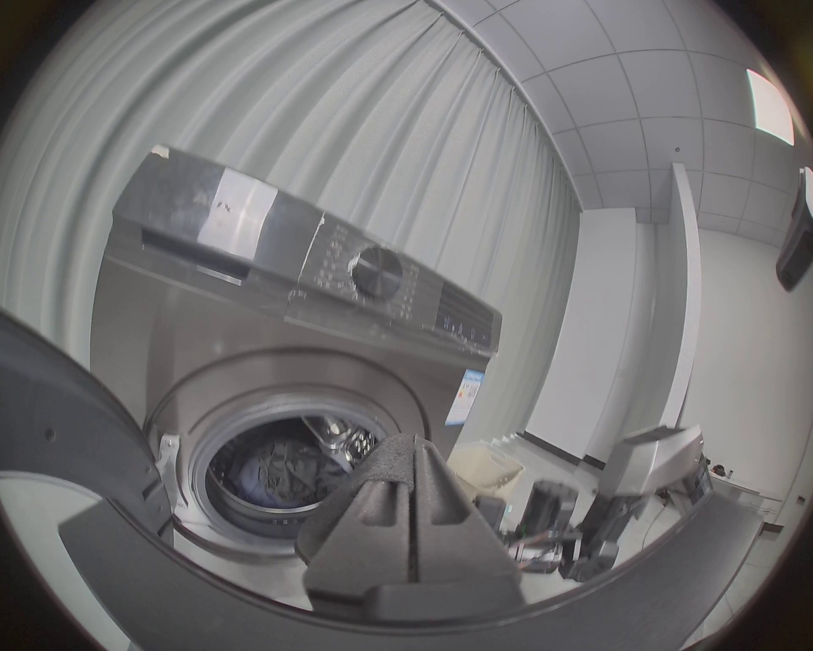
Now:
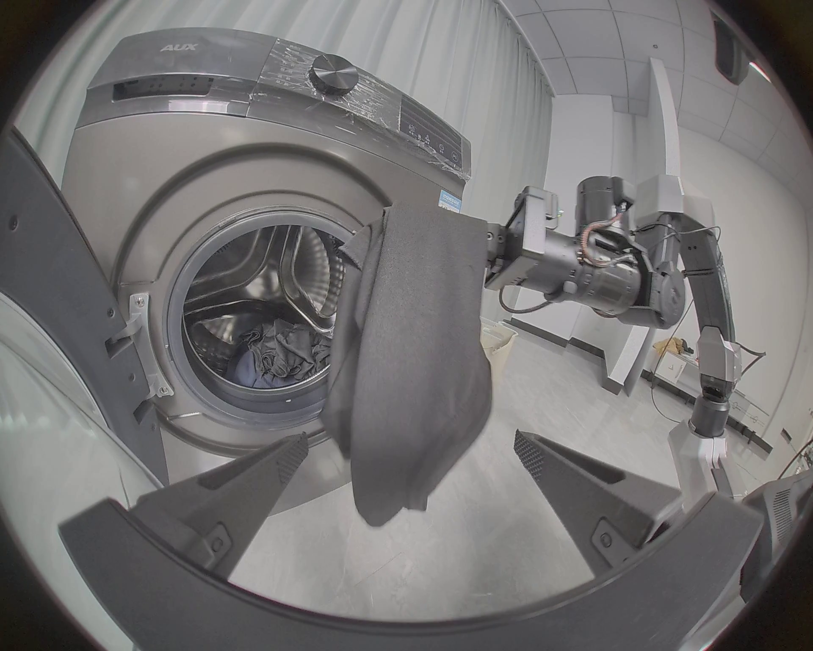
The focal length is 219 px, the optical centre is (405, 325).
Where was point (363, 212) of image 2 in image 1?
[388, 400]
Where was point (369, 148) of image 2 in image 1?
[402, 347]
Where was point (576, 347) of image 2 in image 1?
[589, 464]
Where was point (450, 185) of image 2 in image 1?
[476, 364]
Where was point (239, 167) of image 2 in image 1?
[276, 361]
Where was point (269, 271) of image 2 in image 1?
hidden
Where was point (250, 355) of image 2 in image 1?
[257, 464]
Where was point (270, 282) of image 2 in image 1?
hidden
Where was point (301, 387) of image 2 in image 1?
[297, 512]
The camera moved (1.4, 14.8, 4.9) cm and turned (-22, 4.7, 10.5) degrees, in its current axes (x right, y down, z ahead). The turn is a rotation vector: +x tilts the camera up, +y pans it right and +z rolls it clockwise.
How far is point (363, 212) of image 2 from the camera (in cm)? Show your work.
Match in image 1: (388, 400)
Lens distortion: too large to triangulate
Estimated depth ≈ 27.9 cm
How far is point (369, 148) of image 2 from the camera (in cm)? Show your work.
Match in image 1: (402, 347)
Lens distortion: too large to triangulate
Estimated depth ≈ 23.4 cm
